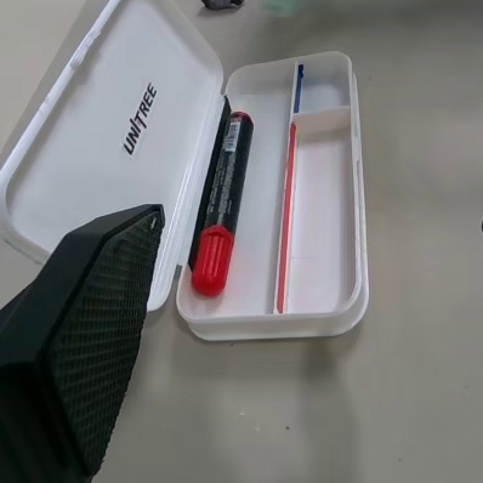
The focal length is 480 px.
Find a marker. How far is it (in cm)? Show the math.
Position in the image: (216, 237)
Opposite edges: (208, 201), (239, 207)
Size in the image = sqrt((239 - 208)^2 + (207 - 201)^2) = 32 px
Physical size ≈ 1.6 cm
Distance from the camera = focal length * physical size / size in the image = 480 * 1.6 / 32 = 24.0 cm
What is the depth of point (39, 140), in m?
0.170
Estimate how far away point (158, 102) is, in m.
0.245
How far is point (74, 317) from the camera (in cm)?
6.3
